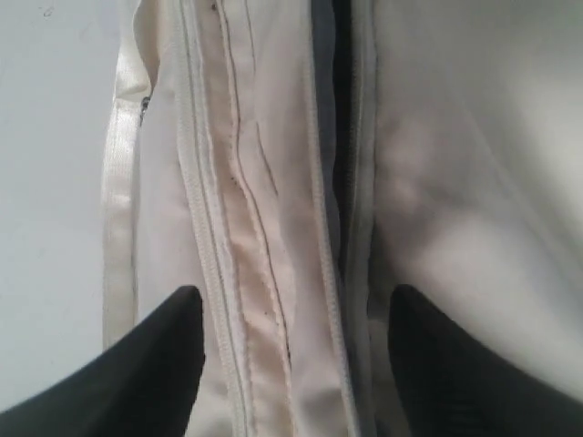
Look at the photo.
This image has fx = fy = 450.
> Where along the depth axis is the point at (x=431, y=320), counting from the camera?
Approximately 9.8 cm.
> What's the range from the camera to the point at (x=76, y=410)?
Approximately 6.6 cm.
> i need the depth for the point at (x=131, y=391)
Approximately 8.0 cm.
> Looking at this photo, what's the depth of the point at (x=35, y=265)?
Approximately 29.3 cm.
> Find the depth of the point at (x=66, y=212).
Approximately 29.8 cm.
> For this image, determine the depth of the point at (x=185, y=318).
Approximately 11.1 cm.
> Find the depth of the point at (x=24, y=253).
Approximately 29.6 cm.
